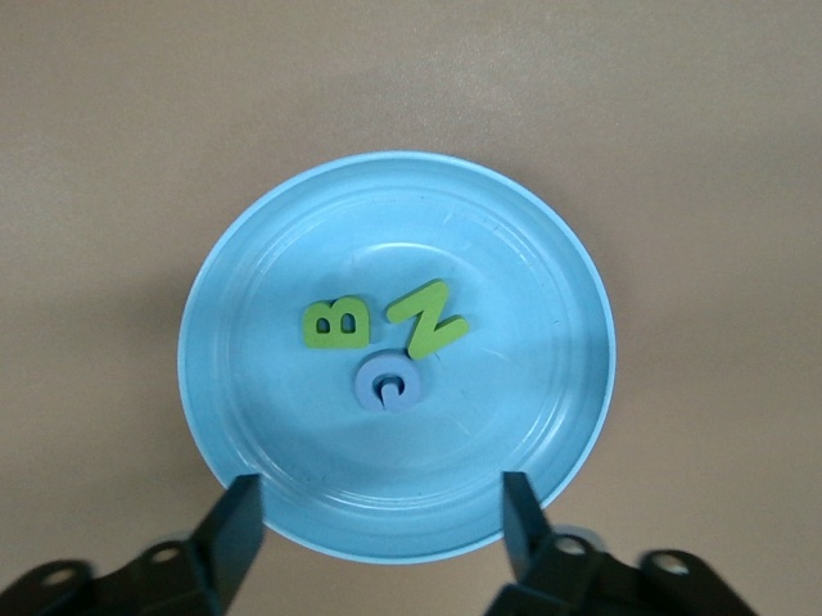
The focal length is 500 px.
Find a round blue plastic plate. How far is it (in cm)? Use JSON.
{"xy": [231, 384], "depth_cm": 23.4}
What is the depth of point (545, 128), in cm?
22.7
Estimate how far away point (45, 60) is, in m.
0.21
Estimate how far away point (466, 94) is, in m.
0.22
